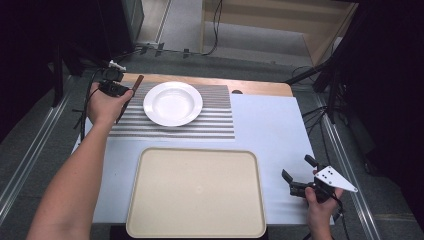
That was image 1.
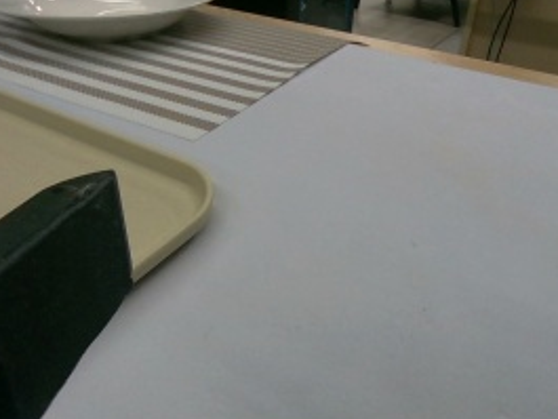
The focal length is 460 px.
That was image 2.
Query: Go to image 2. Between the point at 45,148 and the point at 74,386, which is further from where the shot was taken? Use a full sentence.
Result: Between the point at 74,386 and the point at 45,148, the more distant from the lens is the point at 45,148.
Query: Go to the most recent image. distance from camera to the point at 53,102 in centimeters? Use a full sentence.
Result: Judging by eye, the point at 53,102 is 32.4 cm from the camera.
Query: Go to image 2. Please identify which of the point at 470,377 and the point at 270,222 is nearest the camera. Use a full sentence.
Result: For the point at 470,377 versus the point at 270,222, closer to the camera is the point at 470,377.
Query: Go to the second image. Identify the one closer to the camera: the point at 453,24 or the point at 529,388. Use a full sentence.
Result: Of the point at 453,24 and the point at 529,388, the shallower in depth is the point at 529,388.
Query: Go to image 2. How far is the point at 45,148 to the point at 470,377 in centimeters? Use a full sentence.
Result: From the point at 45,148 to the point at 470,377 it is 24.4 cm.
